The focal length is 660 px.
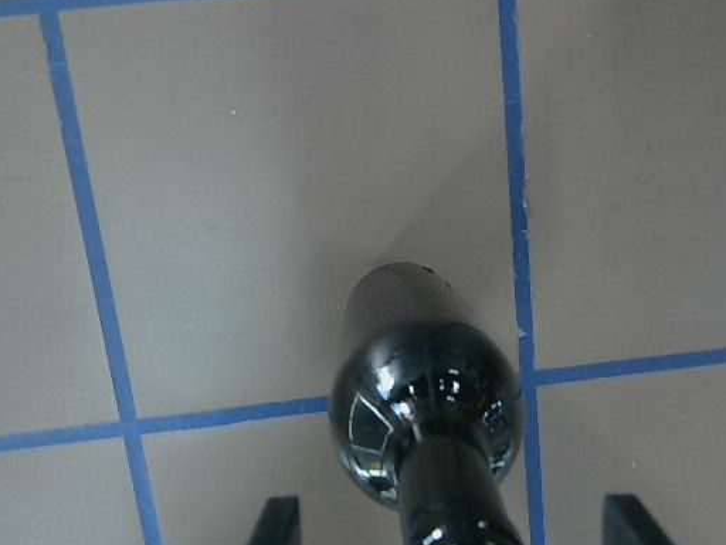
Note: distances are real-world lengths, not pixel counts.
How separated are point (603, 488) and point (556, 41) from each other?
27.5cm

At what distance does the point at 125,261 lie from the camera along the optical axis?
382mm

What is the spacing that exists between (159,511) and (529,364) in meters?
0.247

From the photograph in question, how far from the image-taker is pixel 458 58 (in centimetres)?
36.0

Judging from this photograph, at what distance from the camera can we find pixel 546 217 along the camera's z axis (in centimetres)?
37.7

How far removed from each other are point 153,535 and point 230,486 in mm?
59

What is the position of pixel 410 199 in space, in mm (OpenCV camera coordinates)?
(27, -42, 375)

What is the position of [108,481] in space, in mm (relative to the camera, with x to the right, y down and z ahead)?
(-156, 128, 409)

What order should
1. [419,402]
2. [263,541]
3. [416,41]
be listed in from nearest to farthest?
[263,541]
[419,402]
[416,41]

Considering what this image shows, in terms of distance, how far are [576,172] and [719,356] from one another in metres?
0.149

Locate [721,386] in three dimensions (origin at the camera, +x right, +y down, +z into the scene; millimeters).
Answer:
(224, 72, 398)

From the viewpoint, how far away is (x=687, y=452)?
16.00 inches

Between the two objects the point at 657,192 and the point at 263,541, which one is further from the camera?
the point at 657,192

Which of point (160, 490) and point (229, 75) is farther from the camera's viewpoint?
point (160, 490)

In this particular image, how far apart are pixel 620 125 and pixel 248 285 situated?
0.232 m

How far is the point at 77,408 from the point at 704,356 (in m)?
0.382

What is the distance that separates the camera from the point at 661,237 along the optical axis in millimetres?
379

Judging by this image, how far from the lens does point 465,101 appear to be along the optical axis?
1.195ft

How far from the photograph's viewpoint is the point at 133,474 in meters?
0.408

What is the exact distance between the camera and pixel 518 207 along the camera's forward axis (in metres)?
0.376

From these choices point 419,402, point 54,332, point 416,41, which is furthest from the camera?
point 54,332

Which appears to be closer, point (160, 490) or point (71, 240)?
point (71, 240)

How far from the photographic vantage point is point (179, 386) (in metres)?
0.397
